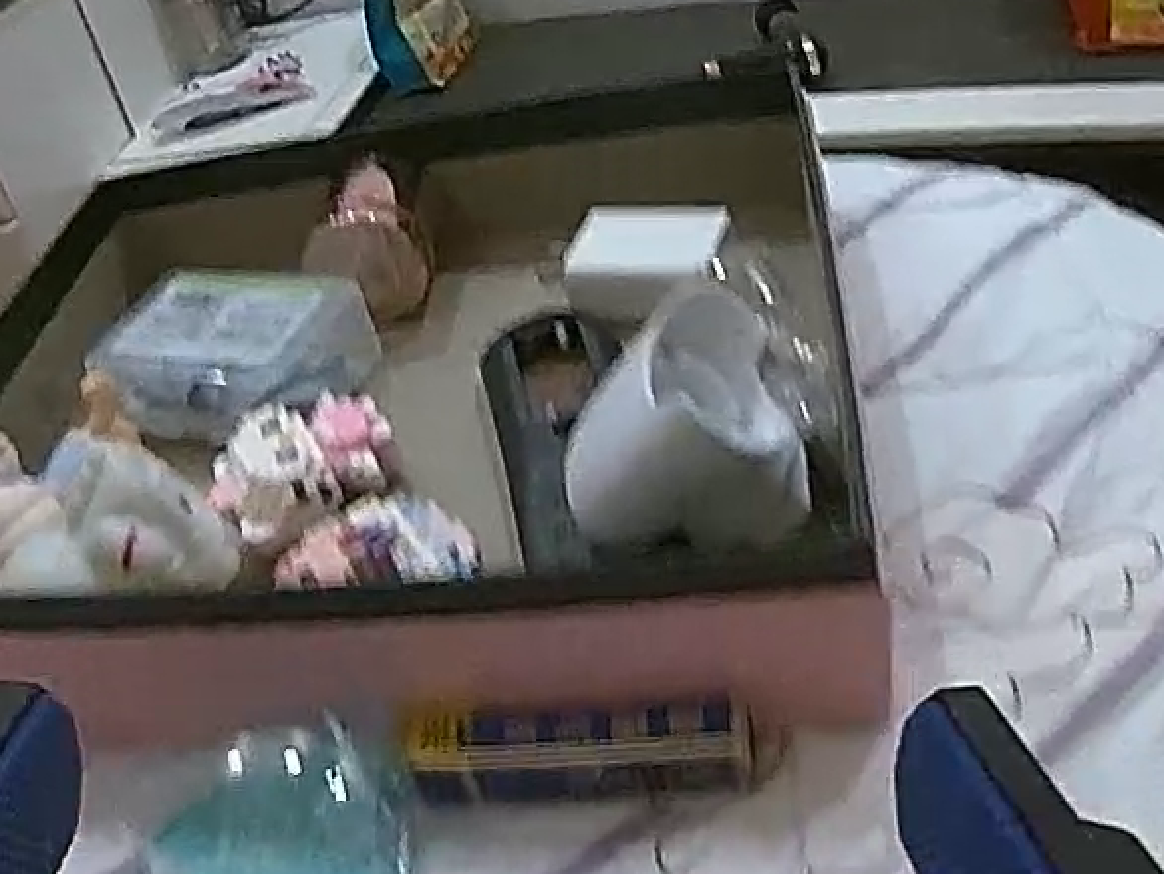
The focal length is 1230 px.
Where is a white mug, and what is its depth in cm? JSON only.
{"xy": [692, 422], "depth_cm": 26.4}
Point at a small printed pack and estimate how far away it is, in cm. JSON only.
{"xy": [584, 749], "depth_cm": 26.3}
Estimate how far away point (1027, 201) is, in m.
0.406
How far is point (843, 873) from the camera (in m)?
0.236
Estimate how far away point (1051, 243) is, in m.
0.382
